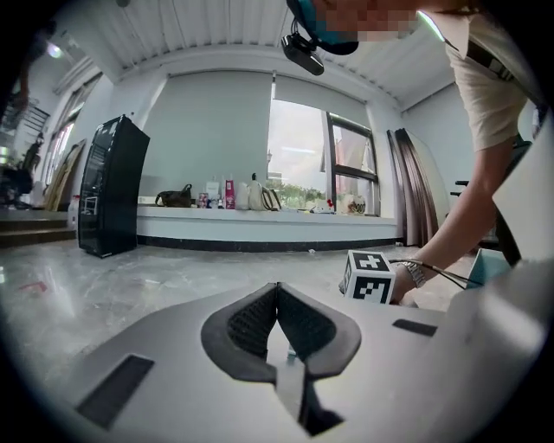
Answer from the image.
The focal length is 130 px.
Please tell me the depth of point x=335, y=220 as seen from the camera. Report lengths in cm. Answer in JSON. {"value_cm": 127}
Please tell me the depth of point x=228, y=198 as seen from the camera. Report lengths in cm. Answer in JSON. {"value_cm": 117}
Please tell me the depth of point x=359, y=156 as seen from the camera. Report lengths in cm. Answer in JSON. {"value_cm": 178}
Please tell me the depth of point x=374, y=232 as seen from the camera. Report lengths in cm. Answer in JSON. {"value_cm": 137}
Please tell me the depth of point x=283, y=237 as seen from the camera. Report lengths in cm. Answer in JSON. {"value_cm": 120}
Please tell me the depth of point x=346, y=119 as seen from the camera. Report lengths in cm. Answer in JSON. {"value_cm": 167}
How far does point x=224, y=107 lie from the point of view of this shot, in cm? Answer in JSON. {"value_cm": 130}
